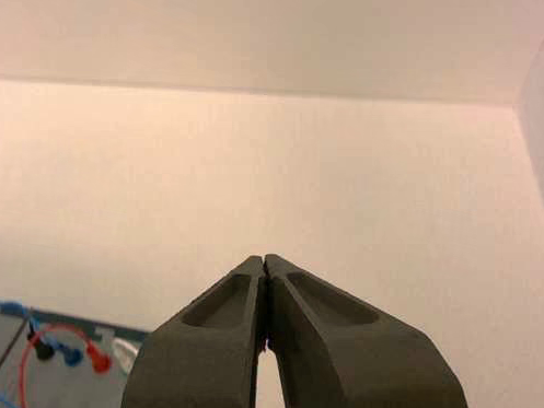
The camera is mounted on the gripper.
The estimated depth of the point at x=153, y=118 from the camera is sixty-two centimetres.
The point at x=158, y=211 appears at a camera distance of fifty-three centimetres.
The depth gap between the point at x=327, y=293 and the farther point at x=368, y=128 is fifty-one centimetres.
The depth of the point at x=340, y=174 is fifty-seven centimetres.
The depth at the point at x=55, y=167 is fifty-seven centimetres.
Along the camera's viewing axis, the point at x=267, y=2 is fifty-four centimetres out.
